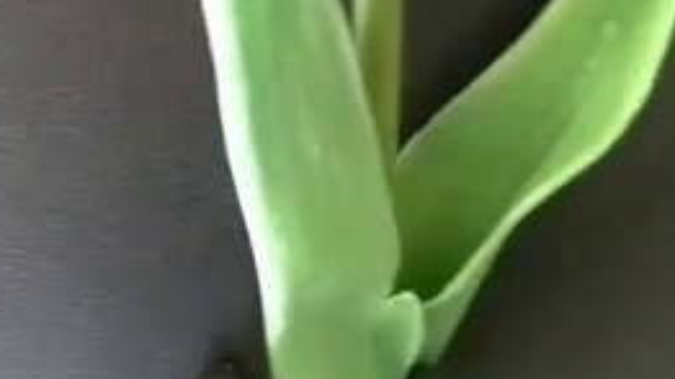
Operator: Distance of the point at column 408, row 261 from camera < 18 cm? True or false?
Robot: true
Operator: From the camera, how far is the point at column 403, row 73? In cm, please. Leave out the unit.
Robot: 9.3
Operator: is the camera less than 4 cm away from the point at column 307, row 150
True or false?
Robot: false
